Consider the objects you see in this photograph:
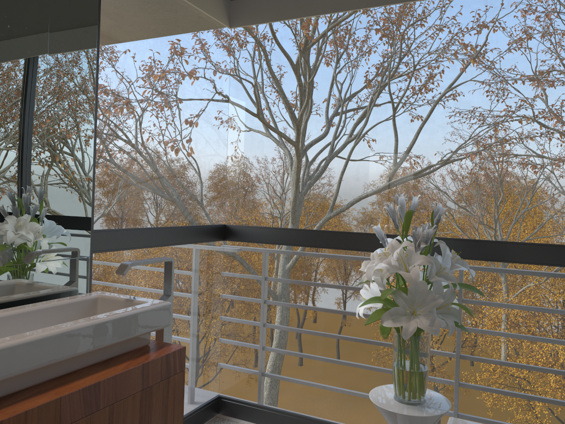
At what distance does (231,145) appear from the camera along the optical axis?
5489 mm

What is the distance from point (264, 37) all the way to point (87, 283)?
18.6 metres

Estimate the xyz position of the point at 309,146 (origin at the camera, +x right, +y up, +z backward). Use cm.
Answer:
(89, 201, -1629)

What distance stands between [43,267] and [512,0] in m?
4.13

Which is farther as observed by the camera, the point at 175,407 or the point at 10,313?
the point at 175,407

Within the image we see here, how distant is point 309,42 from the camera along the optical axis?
16435 mm

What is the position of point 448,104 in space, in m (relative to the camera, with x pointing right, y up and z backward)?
(1.47, 0.91, -4.32)

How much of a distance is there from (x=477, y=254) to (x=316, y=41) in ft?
45.1

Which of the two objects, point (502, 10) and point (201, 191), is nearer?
point (502, 10)

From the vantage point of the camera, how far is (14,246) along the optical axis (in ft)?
5.21

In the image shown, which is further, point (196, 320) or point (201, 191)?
point (201, 191)

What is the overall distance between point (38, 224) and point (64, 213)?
13 centimetres

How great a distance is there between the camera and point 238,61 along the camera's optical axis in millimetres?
18308

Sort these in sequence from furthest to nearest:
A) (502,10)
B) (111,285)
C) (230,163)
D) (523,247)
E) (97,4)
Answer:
(111,285)
(230,163)
(502,10)
(523,247)
(97,4)

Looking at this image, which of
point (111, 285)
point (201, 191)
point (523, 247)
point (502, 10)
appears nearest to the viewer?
point (523, 247)

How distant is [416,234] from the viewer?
1.73 m

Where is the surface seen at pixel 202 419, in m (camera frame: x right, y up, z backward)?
(-0.43, -1.15, -2.65)

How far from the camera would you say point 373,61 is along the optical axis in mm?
4780

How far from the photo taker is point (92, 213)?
1.92 meters

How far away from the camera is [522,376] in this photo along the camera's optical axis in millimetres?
27367

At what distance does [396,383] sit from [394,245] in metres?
0.53

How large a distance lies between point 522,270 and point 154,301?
15.2 feet

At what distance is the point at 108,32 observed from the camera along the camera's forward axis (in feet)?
24.1
